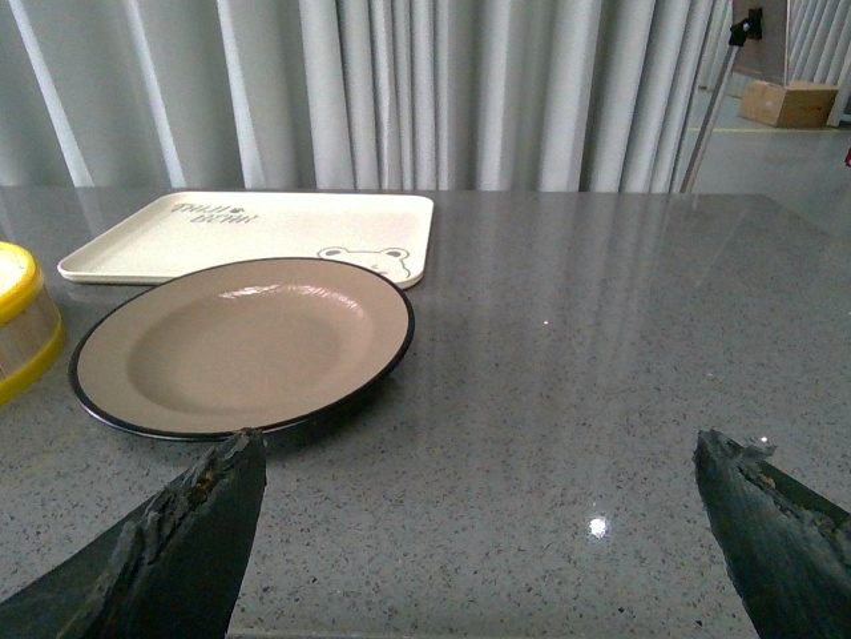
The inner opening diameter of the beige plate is 20.1 cm.
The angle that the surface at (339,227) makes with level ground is 1 degree.
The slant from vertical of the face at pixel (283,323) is 82 degrees.
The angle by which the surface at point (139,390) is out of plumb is 56 degrees.
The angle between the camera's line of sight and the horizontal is 30 degrees.
